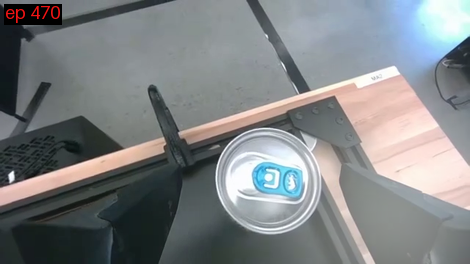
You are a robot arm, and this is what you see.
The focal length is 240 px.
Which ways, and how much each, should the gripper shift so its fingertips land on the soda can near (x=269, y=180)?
Right by 0.005 meters, down by 0.008 meters and forward by 0.006 meters.
